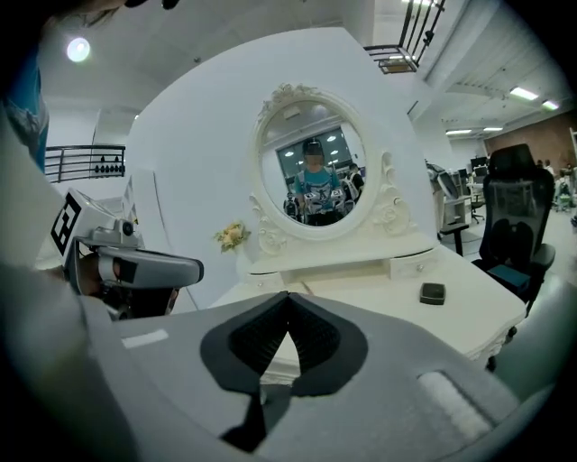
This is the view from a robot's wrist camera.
[INFO] point (293, 216) distance from lens (m): 0.606
[INFO] depth to point (212, 154) (m): 0.690
[INFO] point (321, 244)/point (217, 215) farther from lens: point (217, 215)
